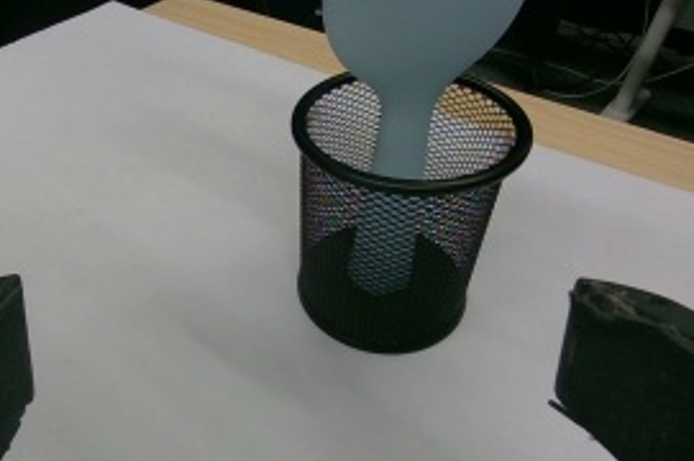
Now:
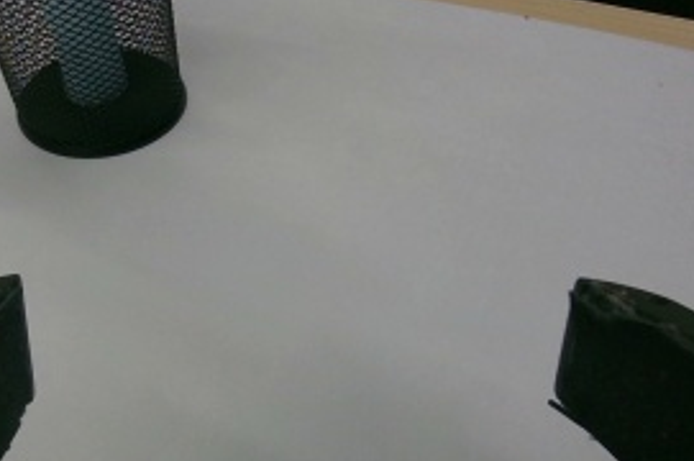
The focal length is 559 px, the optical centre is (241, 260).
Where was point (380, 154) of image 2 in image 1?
hidden
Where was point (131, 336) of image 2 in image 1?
out of view
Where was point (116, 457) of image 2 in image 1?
out of view
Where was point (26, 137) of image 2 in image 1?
[305, 310]
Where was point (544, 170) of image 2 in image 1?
out of view
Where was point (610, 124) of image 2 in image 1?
out of view
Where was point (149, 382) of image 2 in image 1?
out of view
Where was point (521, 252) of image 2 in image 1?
out of view
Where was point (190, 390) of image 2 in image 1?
out of view
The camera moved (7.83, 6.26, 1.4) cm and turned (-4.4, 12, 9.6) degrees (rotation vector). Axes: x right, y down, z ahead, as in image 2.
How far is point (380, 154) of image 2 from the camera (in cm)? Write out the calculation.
In image 1: hidden, so can't triangulate
Estimated depth ≈ 25.0 cm
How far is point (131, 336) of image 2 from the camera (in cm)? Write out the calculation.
In image 1: out of view, so can't triangulate
Estimated depth ≈ 19.1 cm
